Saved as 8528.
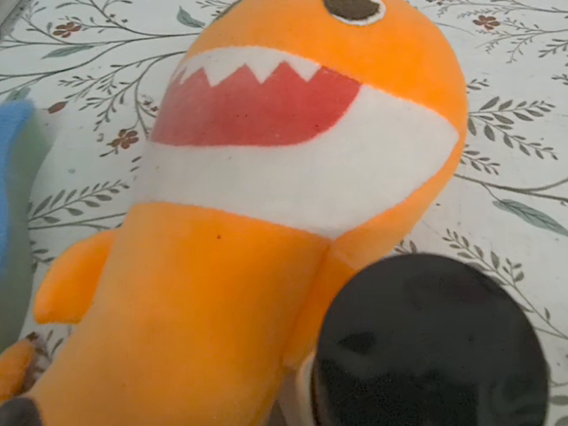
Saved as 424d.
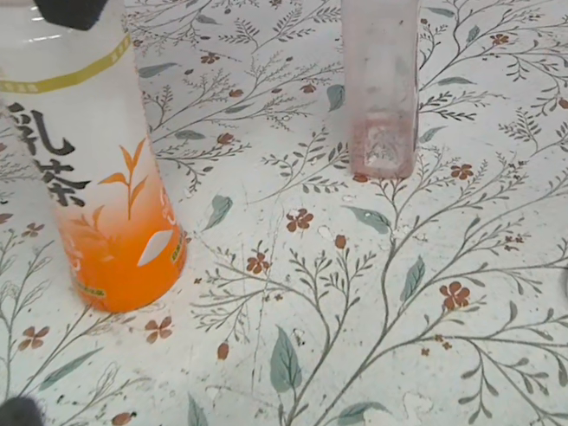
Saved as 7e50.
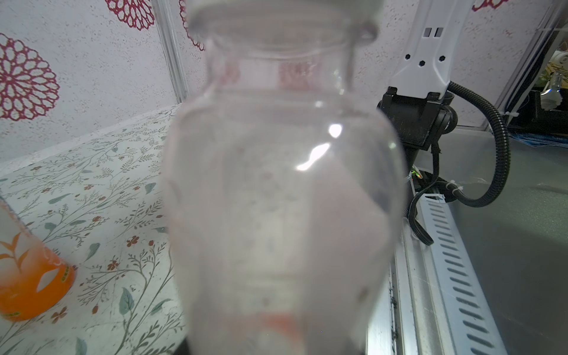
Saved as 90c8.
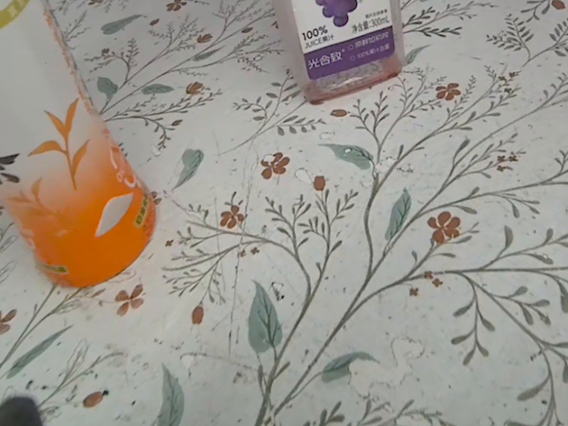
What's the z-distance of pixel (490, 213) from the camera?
26.1 centimetres

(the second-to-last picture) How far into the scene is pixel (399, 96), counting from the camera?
27.4 centimetres

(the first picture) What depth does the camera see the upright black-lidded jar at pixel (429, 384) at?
11.0 centimetres

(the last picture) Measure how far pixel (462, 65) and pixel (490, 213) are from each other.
10.2 centimetres

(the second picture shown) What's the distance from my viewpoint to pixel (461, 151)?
36.4 centimetres

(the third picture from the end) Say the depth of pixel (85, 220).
27.5 centimetres

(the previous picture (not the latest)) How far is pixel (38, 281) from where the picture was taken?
20.2 centimetres

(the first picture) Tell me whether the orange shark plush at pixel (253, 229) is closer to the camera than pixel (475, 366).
no

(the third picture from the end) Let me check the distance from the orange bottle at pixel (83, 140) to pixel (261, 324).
11.9 centimetres

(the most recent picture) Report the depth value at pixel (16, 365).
27.8 centimetres

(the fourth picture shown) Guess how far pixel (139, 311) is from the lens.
27.9 centimetres

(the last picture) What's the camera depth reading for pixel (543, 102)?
29.2 centimetres

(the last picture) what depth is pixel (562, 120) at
28.1 centimetres

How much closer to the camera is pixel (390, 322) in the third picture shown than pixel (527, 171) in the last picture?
7.6 centimetres

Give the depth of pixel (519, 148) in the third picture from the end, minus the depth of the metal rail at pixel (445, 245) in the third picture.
10.6 centimetres

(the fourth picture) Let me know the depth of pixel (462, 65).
32.4 centimetres

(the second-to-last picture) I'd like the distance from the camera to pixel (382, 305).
20.5 centimetres

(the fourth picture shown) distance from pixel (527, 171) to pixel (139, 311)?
18.8 centimetres

